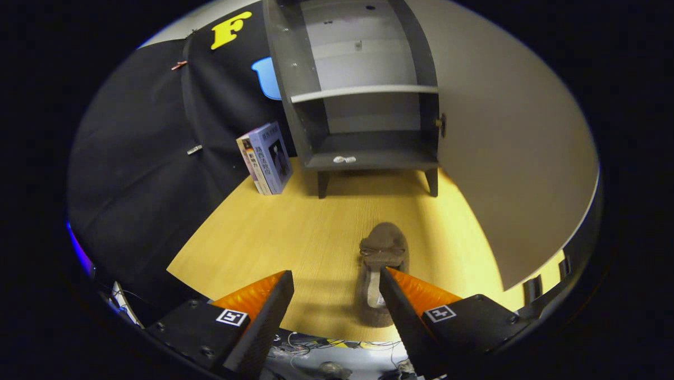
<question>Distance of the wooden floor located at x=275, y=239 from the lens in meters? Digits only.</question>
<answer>0.443</answer>
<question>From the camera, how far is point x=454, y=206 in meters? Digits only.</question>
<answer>0.424</answer>
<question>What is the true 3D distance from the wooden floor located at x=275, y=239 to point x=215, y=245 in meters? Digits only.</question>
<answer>0.218</answer>
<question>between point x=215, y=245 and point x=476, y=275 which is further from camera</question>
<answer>point x=215, y=245</answer>
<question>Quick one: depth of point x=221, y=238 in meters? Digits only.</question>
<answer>0.470</answer>
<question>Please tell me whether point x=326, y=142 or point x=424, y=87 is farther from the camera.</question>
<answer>point x=326, y=142</answer>
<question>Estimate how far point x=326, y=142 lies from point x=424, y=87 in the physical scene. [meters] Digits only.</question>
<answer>0.398</answer>
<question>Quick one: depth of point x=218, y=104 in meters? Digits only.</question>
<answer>0.683</answer>
